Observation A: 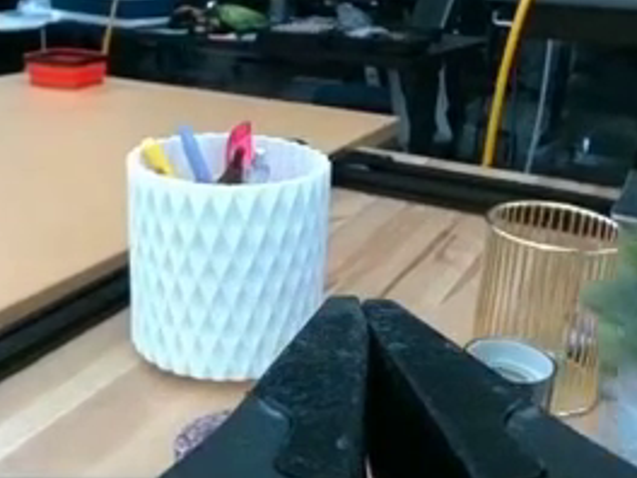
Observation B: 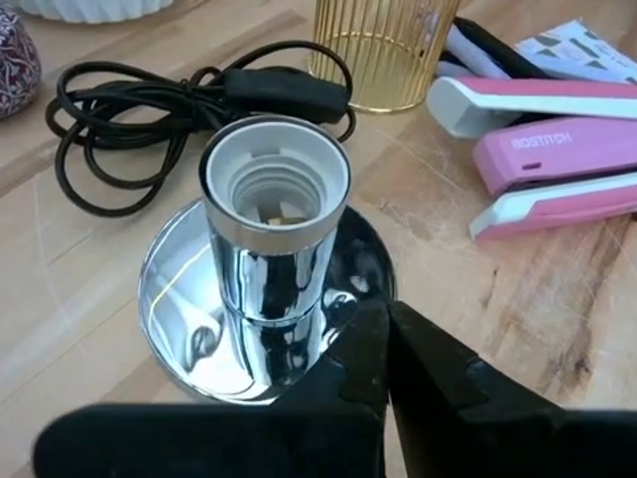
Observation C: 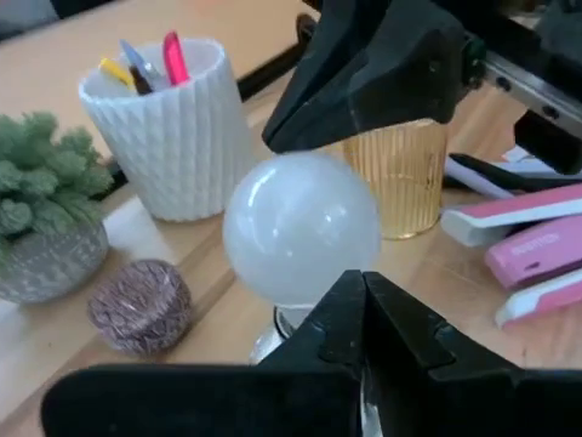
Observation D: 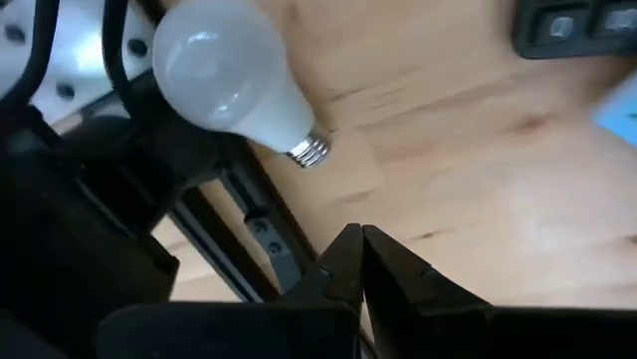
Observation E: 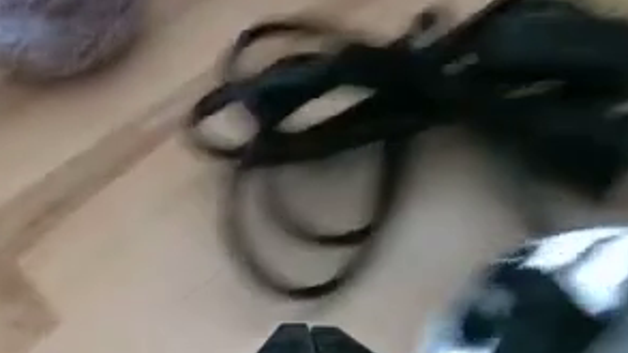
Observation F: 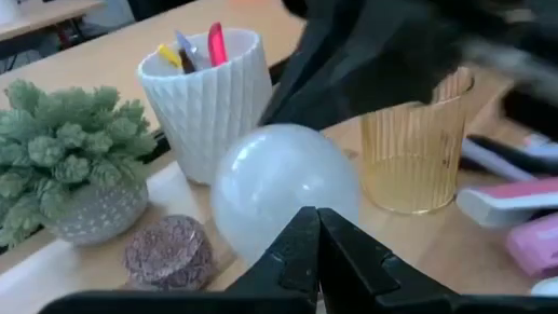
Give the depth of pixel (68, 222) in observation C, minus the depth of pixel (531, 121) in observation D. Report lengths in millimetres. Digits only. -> 101
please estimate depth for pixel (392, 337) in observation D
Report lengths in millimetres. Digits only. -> 68
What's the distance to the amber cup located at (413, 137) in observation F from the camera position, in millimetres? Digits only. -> 251
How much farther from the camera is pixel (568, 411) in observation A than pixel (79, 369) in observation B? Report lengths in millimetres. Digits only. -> 296
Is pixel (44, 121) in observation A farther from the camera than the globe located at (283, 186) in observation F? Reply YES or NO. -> YES.
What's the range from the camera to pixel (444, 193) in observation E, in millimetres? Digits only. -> 196
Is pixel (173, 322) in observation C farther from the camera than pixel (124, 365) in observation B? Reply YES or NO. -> YES.
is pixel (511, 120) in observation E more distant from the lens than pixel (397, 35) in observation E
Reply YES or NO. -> NO.
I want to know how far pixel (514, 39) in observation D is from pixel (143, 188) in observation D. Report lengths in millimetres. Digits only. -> 169
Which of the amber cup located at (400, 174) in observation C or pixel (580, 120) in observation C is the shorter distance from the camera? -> pixel (580, 120) in observation C
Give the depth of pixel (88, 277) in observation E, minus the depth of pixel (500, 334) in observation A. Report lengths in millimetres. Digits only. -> -282
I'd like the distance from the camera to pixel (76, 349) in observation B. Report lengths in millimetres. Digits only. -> 160
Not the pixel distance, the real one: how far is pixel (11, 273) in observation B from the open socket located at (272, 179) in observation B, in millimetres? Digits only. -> 122
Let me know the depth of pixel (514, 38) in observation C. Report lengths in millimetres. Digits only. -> 142
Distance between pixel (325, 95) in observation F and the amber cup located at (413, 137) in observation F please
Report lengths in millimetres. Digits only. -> 126
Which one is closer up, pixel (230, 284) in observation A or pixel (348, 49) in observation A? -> pixel (230, 284) in observation A
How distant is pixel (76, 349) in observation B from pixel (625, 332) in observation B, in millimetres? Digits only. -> 232
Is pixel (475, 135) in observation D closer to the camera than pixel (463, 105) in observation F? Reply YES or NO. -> YES.
